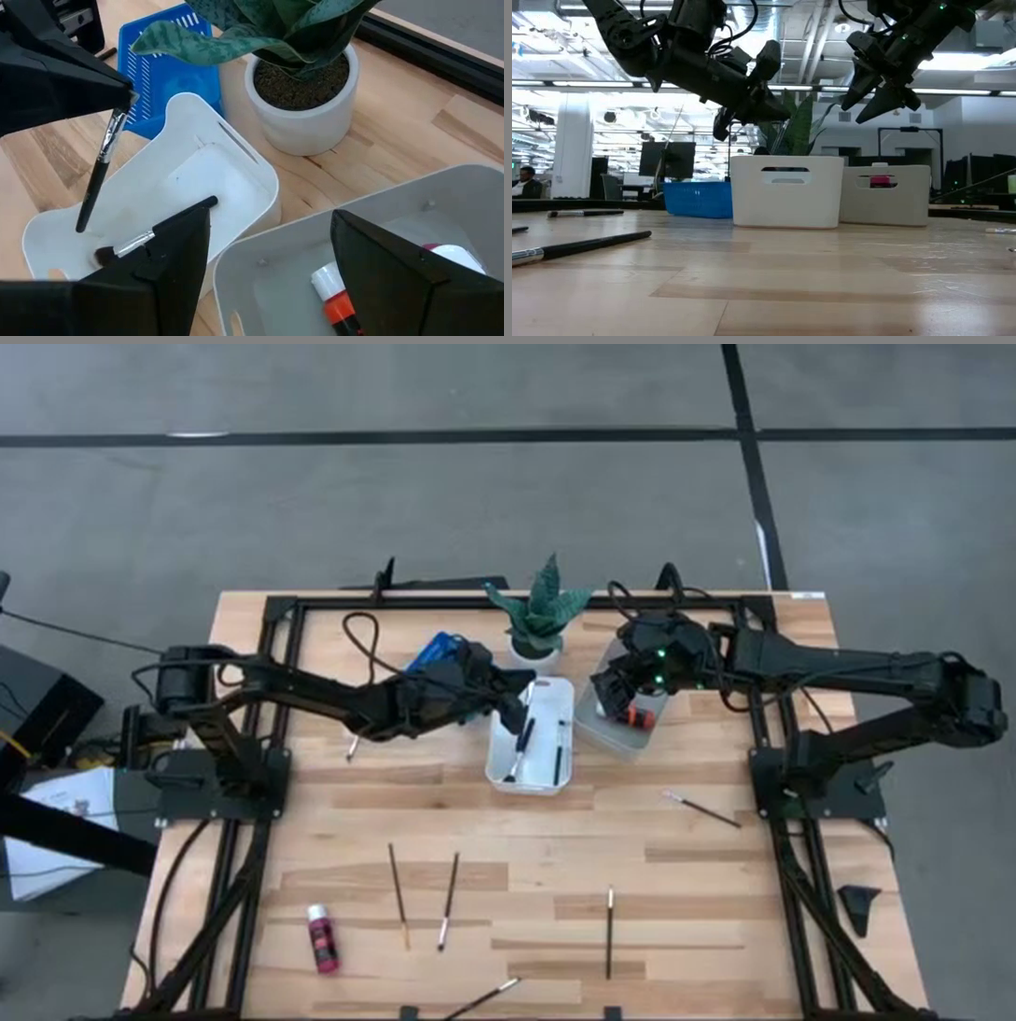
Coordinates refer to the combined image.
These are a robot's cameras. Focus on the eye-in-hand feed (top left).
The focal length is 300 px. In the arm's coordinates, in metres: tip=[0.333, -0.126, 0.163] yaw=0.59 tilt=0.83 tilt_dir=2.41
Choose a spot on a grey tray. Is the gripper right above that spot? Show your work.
Grey tray: pixel (466, 187)
Going straight down, the gripper lands at: (307, 273)
Gap right in the image ≈ 0.115 m
Gap up in the image ≈ 0.047 m
Image right, in the arm's axes = (cos(yaw), sin(yaw)) = (cos(0.59), sin(0.59)) = (0.831, 0.556)
Image up, in the arm's axes = (-sin(yaw), cos(yaw)) = (-0.556, 0.831)
Move = gap right · image right + gap up · image up = 0.115 · (0.831, 0.556) + 0.047 · (-0.556, 0.831) = (0.069, 0.103) m
Target = tip + move = (0.333, -0.126) + (0.069, 0.103) = (0.402, -0.023) m
Distance to move = √(0.069² + 0.103²) = 0.124 m
Lined up (within 0.02 m)? 0.124 ≥ 0.02, so no
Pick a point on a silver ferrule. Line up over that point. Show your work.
Silver ferrule: pixel (118, 118)
Going straight down, the gripper lands at: (307, 273)
Gap right in the image ≈ -0.083 m
Gap up in the image ≈ 0.064 m
Image right, in the arm's axes = (cos(yaw), sin(yaw)) = (cos(0.59), sin(0.59)) = (0.831, 0.556)
Image up, in the arm's axes = (-sin(yaw), cos(yaw)) = (-0.556, 0.831)
Move = gap right · image right + gap up · image up = -0.083 · (0.831, 0.556) + 0.064 · (-0.556, 0.831) = (-0.105, 0.007) m
Target = tip + move = (0.333, -0.126) + (-0.105, 0.007) = (0.228, -0.119) m
Distance to move = √((-0.105)² + 0.007²) = 0.105 m
Lined up before moving (within 0.02 m)? 0.105 ≥ 0.02, so no
